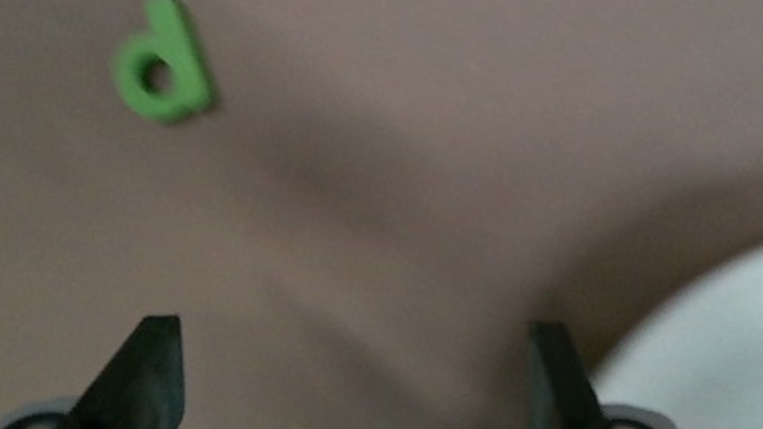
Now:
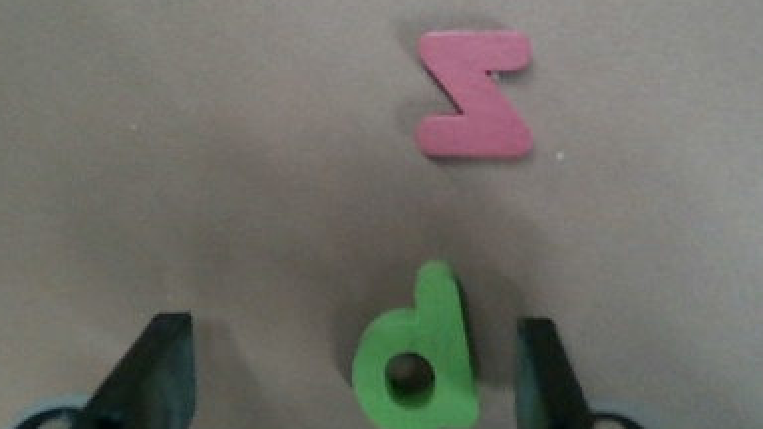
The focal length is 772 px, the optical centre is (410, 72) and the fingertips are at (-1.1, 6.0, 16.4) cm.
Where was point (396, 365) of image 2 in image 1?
[143, 69]
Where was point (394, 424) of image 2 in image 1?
[151, 109]
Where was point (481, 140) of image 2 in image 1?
out of view
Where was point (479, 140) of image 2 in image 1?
out of view
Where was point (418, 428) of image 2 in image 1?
[169, 109]
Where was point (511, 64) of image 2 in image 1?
out of view
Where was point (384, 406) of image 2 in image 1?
[141, 98]
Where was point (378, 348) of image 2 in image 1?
[127, 59]
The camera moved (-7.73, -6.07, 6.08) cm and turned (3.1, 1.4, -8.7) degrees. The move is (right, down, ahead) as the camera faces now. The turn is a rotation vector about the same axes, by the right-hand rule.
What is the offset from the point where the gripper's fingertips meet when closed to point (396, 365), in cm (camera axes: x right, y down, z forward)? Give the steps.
In image 1: (143, 69)
Lens distortion: small
Corrected for the turn = (143, 69) rotated by (-3.1, -1.4, 8.7) degrees = (122, 69)
Shift in y = 69 - 365 = -296 px
Pixels from centre = 69 - 72 = -3 px
Depth = (focal length * move down - pixels from centre * move ahead) / shift = (772 * (-6.07) - (-3) * 6.08) / (-296) = (-4686.04 - (-18.24)) / (-296) = -4667.8 / (-296) = 15.8 cm
Right of the camera = (x - centre x) * depth / focal length = (396 - 410) * 15.8 / 772 = -0.3 cm
Down from the camera = (y - centre y) * depth / focal length = (365 - 72) * 15.8 / 772 = 6.0 cm
Offset = (right, down, depth) - fingertips = (-0.3, 6.0, 15.8) - (-1.1, 6.0, 16.4) = (0.8, 0.0, -0.6) cm
Between the fingers? yes
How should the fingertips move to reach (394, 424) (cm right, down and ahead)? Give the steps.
In image 1: (151, 109)
Lens distortion: small
Corrected for the turn = (151, 109) rotated by (-3.1, -1.4, 8.7) degrees = (123, 110)
Shift in y = 110 - 424 = -314 px
Pixels from centre = 110 - 72 = 38 px
Depth = (focal length * move down - pixels from centre * move ahead) / shift = (772 * (-6.07) - 38 * 6.08) / (-314) = (-4686.04 - 231.04) / (-314) = -4917.08 / (-314) = 15.7 cm
Right of the camera = (x - centre x) * depth / focal length = (394 - 410) * 15.7 / 772 = -0.3 cm
Down from the camera = (y - centre y) * depth / focal length = (424 - 72) * 15.7 / 772 = 7.2 cm
Offset = (right, down, depth) - fingertips = (-0.3, 7.2, 15.7) - (-1.1, 6.0, 16.4) = (0.8, 1.2, -0.7) cm
Between the fingers? maybe
